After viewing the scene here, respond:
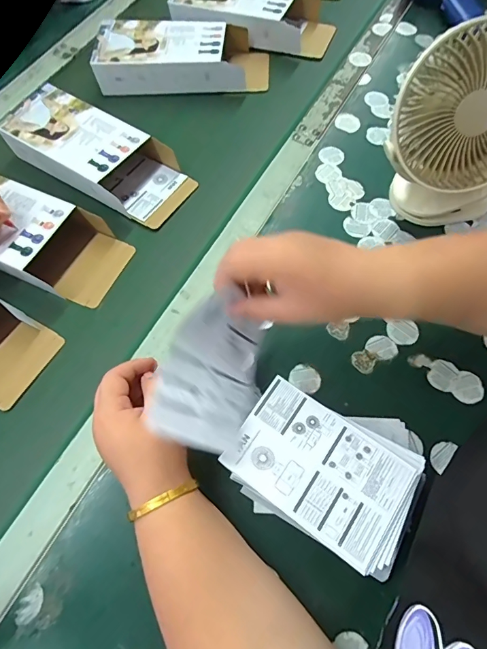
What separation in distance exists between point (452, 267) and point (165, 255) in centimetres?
31.9

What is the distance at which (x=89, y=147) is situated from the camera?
0.489 meters

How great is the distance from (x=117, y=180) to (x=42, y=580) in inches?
17.83

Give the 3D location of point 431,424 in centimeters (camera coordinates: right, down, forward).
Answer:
(18.6, 9.8, 39.8)

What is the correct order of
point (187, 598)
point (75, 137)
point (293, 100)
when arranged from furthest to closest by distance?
point (293, 100)
point (75, 137)
point (187, 598)

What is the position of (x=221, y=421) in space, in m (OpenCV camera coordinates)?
(-0.019, 0.081, 0.338)

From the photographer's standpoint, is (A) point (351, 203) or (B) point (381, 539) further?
(A) point (351, 203)

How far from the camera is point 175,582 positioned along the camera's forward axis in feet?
0.963

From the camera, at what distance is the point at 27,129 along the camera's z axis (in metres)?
0.502

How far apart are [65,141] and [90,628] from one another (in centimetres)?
51.0

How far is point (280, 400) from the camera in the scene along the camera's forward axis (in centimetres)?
36.2

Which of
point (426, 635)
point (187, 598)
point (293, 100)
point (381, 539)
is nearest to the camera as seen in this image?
point (426, 635)

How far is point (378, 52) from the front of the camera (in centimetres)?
60.3

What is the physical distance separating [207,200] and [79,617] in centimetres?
45.8

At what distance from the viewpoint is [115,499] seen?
1.219 feet

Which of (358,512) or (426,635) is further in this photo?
(358,512)

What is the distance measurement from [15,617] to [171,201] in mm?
449

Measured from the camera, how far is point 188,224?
51.2cm

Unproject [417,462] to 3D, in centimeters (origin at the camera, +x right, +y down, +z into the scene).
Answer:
(14.9, 11.8, 34.6)

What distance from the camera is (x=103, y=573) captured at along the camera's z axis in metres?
0.345

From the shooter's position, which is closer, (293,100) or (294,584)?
(294,584)

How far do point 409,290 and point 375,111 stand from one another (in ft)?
1.206

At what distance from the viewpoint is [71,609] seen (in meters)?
0.335
